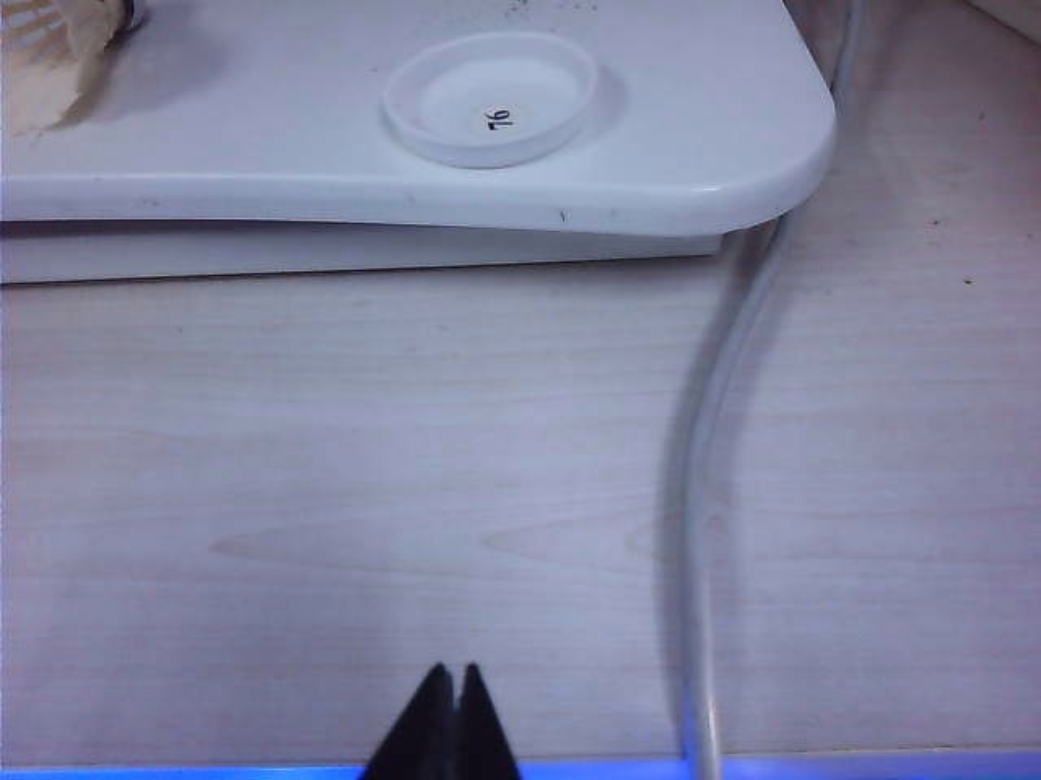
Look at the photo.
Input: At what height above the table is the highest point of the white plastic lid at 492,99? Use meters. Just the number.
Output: 0.065
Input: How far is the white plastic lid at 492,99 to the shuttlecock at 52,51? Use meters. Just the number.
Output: 0.160
